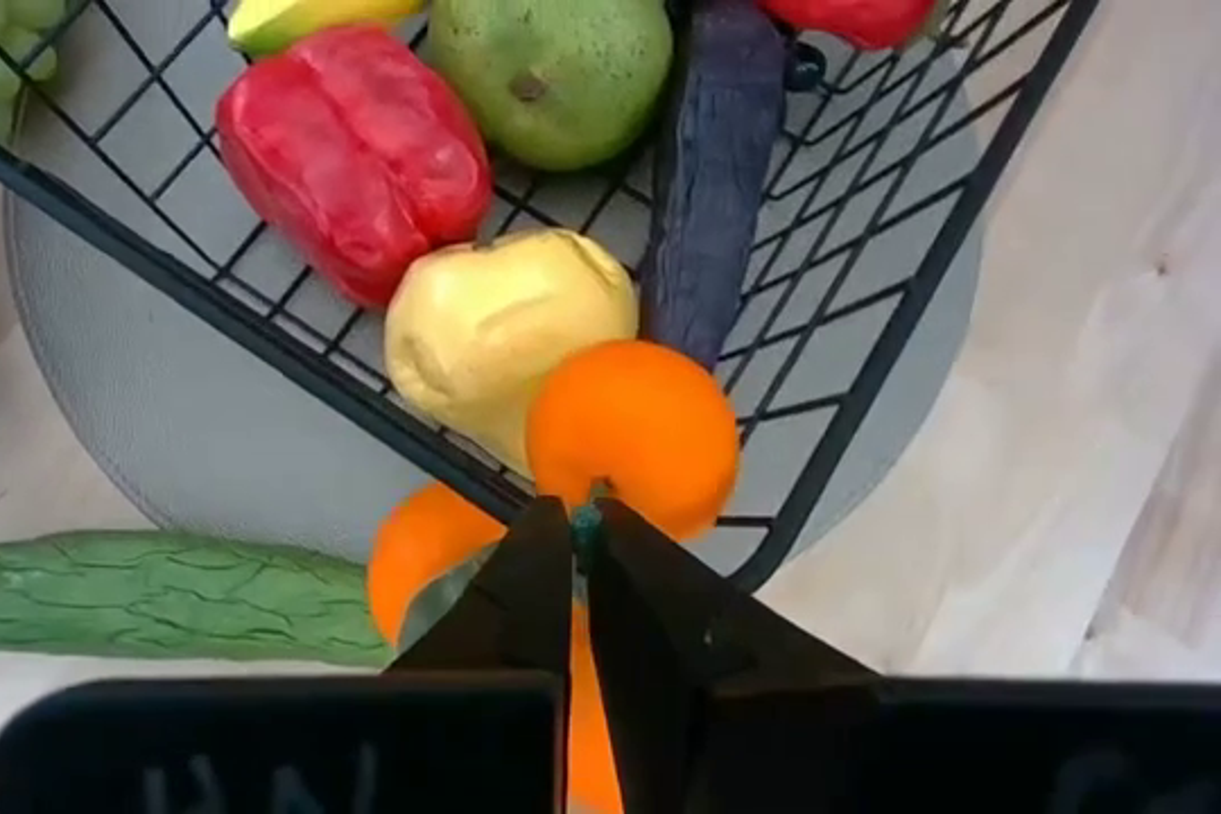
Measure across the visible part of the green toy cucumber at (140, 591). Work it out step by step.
Real size ~ 3.6 cm
Endpoints: (138, 656), (142, 530)
Size in pixels = sqrt((142 - 138)**2 + (656 - 530)**2) = 126 px
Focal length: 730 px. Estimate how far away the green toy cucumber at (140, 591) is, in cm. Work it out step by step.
Distance from the camera = focal length * real size / size in pixels = 730 * 3.6 / 126 = 20.9 cm
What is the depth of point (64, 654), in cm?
21.1
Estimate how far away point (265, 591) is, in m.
0.21
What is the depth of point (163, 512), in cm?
24.1
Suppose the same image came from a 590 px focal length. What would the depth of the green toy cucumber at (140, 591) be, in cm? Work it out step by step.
Distance from the camera = focal length * real size / size in pixels = 590 * 3.6 / 126 = 16.9 cm
